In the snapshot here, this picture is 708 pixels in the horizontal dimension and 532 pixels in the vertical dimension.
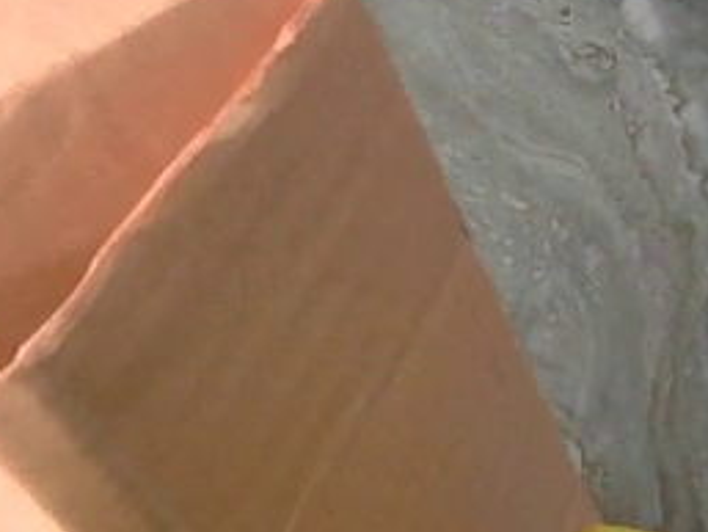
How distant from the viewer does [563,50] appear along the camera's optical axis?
0.433 m

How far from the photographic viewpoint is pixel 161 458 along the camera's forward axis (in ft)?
0.238

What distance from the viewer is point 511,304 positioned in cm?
40.5

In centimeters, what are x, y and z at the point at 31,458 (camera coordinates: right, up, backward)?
(-2.1, -1.2, -6.9)

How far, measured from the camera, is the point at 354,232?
0.280 feet

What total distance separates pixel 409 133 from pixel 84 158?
0.028m

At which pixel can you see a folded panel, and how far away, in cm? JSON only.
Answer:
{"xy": [265, 425], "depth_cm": 7.9}

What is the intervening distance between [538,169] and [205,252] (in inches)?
14.02

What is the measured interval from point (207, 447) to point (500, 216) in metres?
0.354

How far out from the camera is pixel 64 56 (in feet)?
0.244

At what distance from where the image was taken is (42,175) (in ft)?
0.243

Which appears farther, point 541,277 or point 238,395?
point 541,277

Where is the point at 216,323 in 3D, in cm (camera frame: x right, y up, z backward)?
(-1.0, -0.4, -7.6)

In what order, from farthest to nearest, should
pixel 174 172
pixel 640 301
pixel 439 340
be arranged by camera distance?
pixel 640 301
pixel 439 340
pixel 174 172

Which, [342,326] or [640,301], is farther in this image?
[640,301]

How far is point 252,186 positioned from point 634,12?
375 millimetres

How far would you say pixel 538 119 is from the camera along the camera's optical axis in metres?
0.428

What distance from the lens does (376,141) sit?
8.6 centimetres
